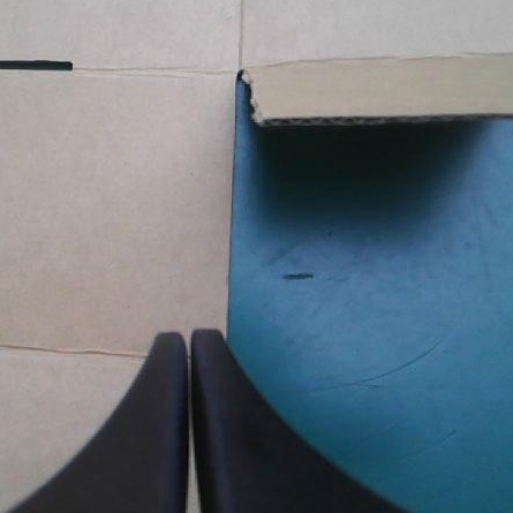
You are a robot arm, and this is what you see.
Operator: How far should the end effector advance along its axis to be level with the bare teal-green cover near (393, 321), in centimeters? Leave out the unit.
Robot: 5.6
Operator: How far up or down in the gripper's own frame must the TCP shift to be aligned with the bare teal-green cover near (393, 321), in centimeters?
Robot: down 2.0
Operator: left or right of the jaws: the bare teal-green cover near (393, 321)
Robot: right
